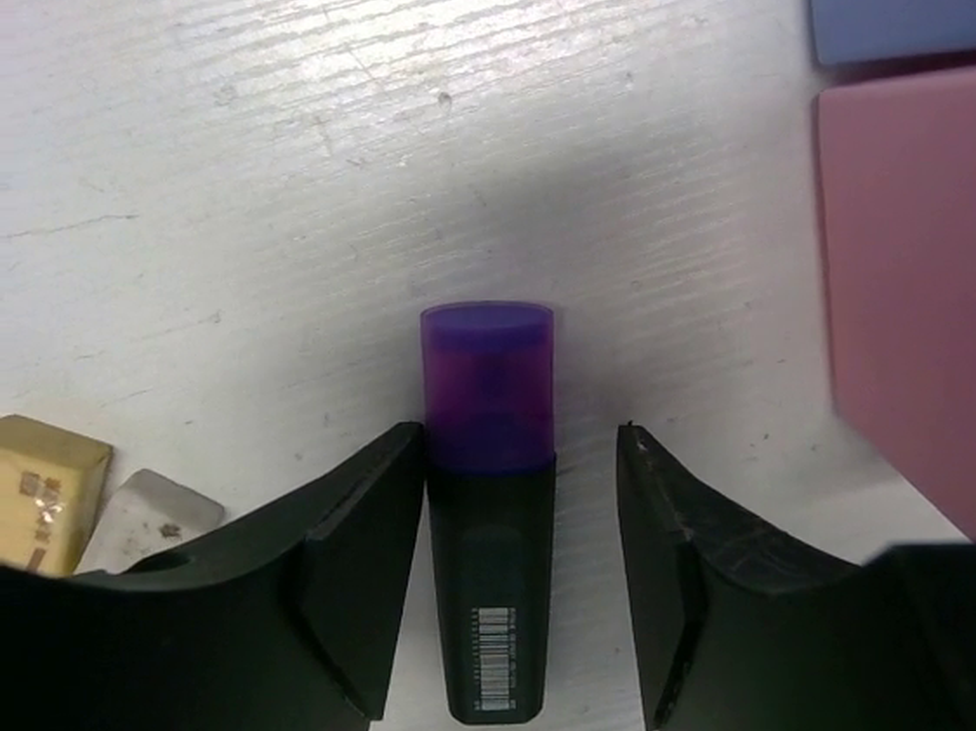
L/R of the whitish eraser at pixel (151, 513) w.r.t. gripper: left
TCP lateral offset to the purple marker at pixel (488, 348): left 0.2 in
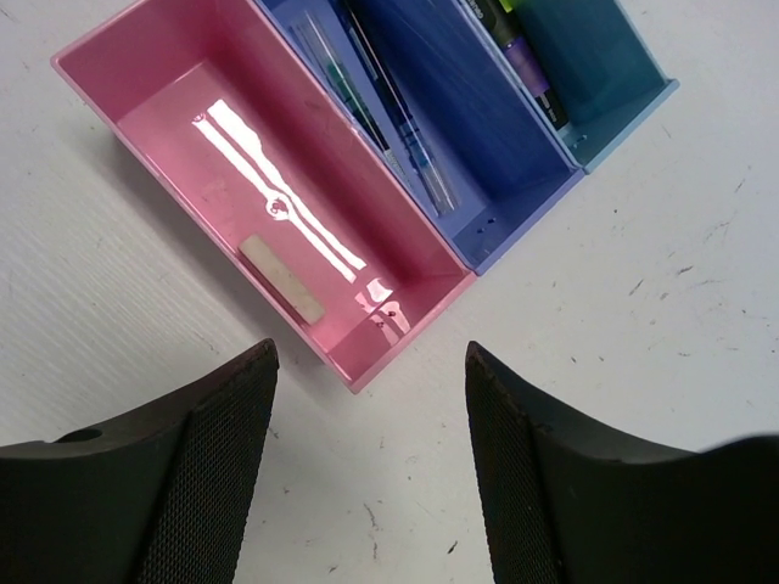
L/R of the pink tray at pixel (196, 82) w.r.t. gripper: left
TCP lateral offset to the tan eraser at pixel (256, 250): left 2.4 in
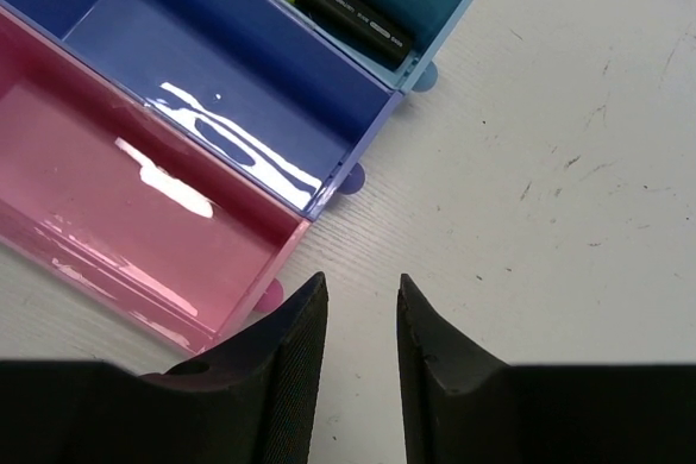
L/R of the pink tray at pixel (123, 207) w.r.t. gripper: left
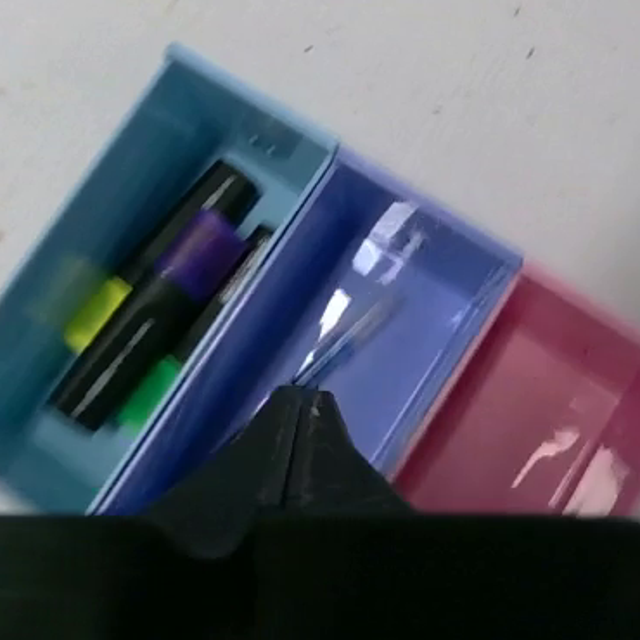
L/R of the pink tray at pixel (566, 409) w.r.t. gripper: right
